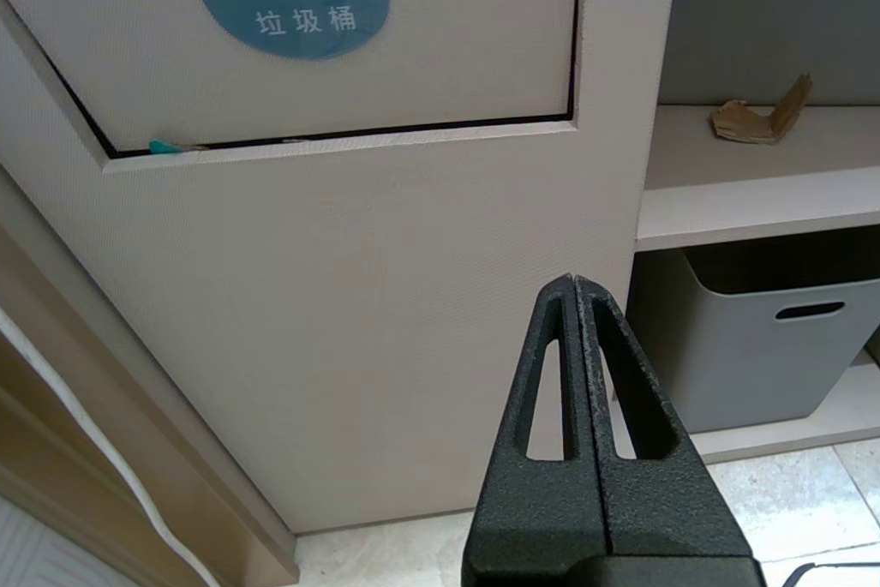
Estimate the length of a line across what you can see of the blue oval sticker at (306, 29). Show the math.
Actual size ≈ 8.5 cm
Endpoints: (224, 29), (380, 29)
Apparent size = 380 − 224 = 156 px
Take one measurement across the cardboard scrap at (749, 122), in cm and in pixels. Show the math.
Actual size ≈ 9.2 cm
Endpoints: (717, 134), (804, 103)
Apparent size = √((804 − 717)² + (134 − 103)²) = 92 px
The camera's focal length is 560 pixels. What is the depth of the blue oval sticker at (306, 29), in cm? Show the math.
Depth = focal length × actual size / apparent size = 560 × 8.5 / 156 = 30.5 cm
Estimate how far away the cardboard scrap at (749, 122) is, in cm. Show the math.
Depth = focal length × actual size / apparent size = 560 × 9.2 / 92 = 56.0 cm
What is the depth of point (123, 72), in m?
0.318
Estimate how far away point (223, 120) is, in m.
0.352
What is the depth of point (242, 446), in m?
0.587
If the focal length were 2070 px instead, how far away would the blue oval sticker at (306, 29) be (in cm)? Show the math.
Depth = focal length × actual size / apparent size = 2070 × 8.5 / 156 = 112.8 cm
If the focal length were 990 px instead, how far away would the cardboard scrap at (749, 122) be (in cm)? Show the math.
Depth = focal length × actual size / apparent size = 990 × 9.2 / 92 = 99.0 cm
